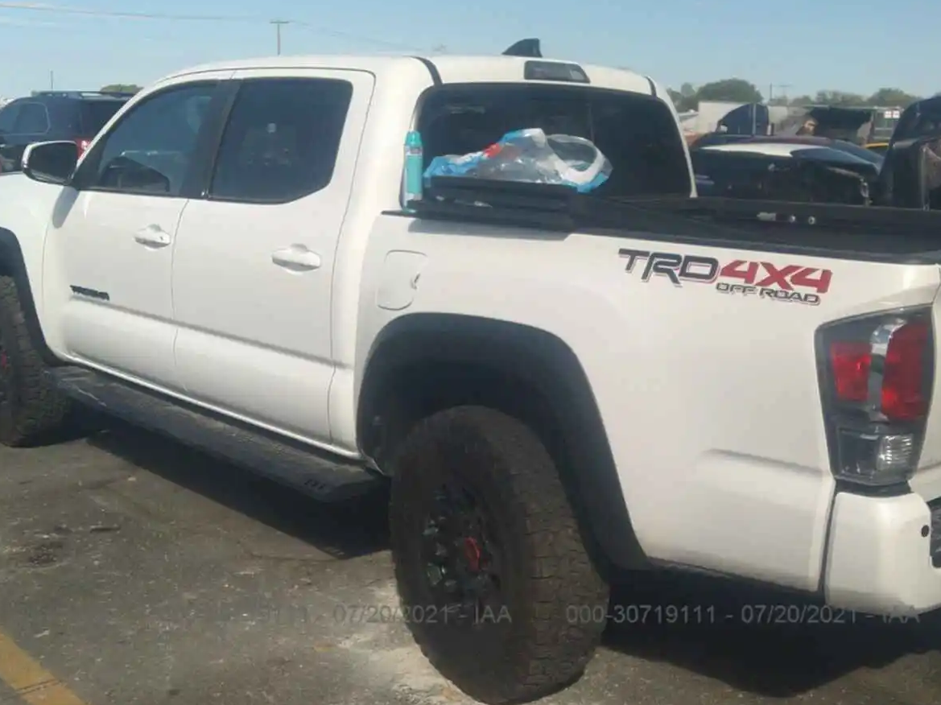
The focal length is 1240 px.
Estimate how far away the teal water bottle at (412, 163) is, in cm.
406.6
